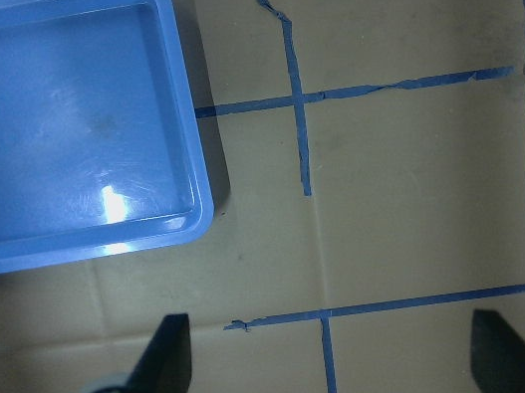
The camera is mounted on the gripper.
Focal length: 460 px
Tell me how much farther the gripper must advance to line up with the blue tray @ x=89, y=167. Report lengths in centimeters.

32.3 cm.

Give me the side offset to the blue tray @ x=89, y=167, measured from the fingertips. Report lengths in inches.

Left by 8.9 in.

